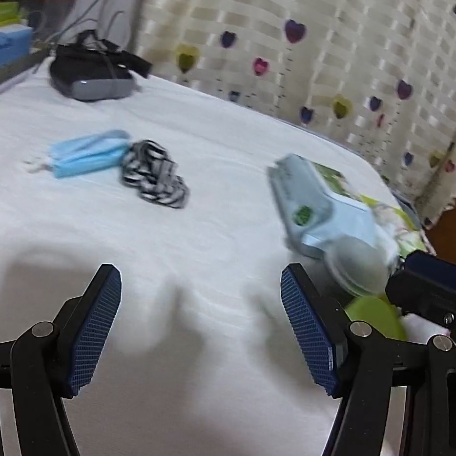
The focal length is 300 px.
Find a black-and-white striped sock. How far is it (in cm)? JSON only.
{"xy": [156, 175], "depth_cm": 29.7}
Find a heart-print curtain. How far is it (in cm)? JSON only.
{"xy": [346, 6], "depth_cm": 59.1}
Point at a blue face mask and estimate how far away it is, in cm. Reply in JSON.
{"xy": [88, 155], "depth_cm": 28.8}
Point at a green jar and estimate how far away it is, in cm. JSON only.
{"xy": [376, 316], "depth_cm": 18.9}
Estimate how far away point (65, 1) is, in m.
0.648
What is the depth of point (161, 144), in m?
0.401
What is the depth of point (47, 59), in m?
0.530
